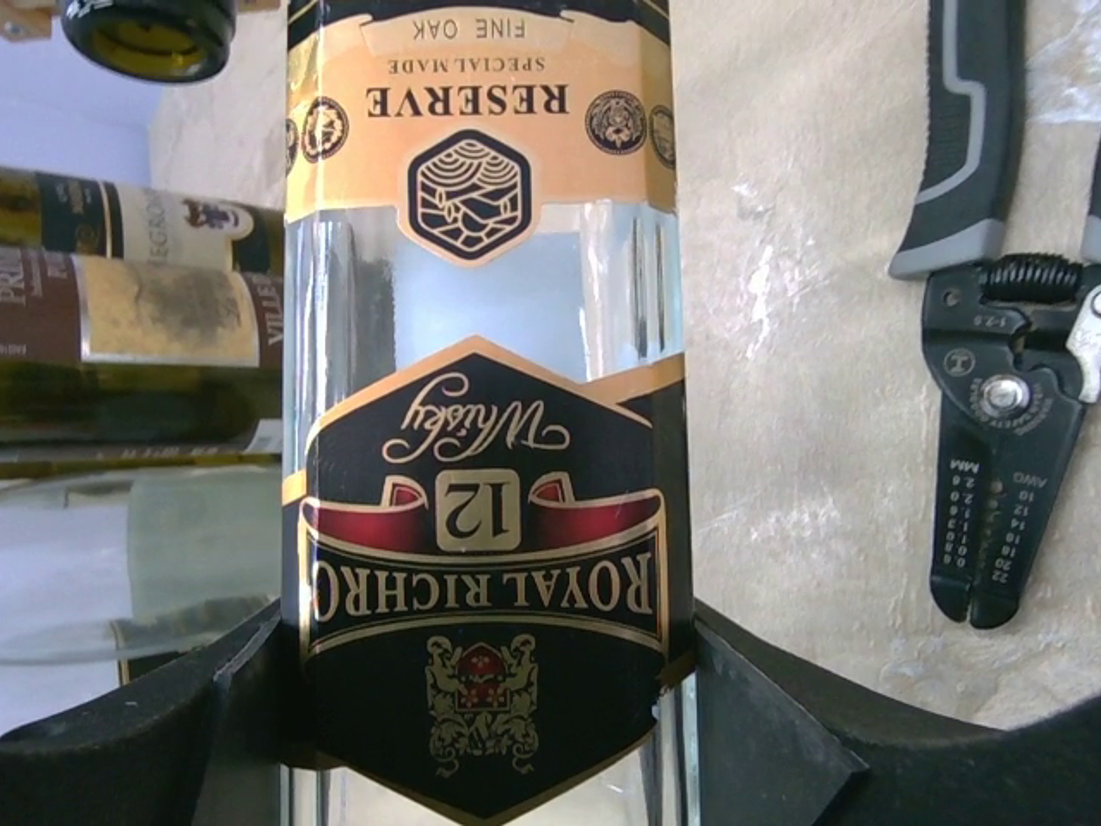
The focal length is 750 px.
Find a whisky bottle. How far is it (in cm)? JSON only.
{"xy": [107, 567], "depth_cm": 32.3}
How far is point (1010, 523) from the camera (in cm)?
15.1
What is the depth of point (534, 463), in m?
0.10
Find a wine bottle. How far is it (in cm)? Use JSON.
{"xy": [159, 42], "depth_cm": 12.8}
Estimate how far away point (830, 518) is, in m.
0.19
